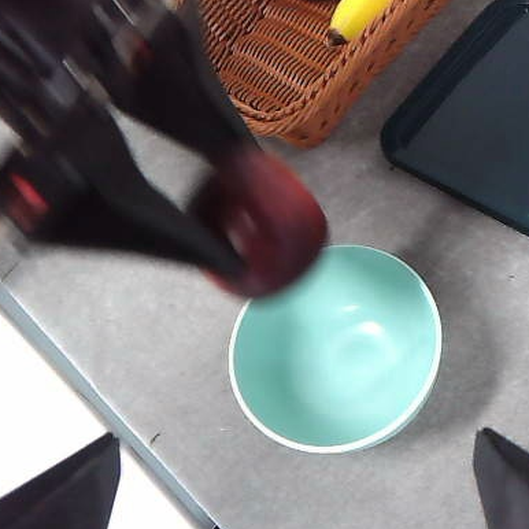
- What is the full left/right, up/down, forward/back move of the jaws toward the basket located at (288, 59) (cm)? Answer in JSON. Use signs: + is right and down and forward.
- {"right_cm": -0.7, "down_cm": -7.4, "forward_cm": 44.3}
